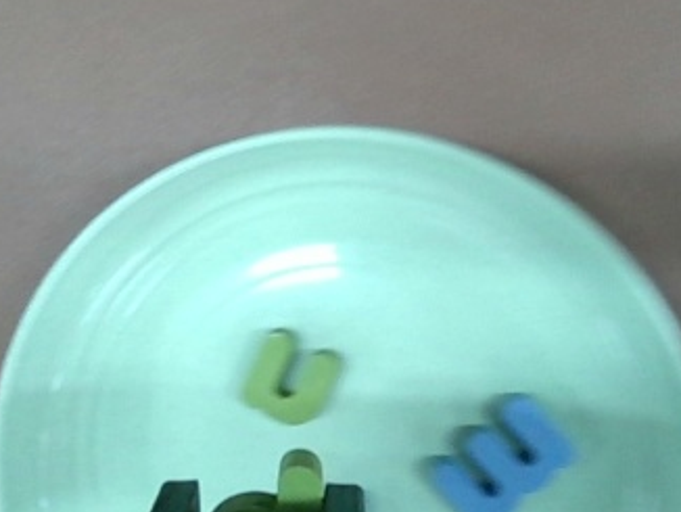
camera range to the green plate at column 159, row 287: 24 cm.
measured depth of pixel column 368, row 373: 24 cm.
range to pixel column 174, row 61: 24 cm.
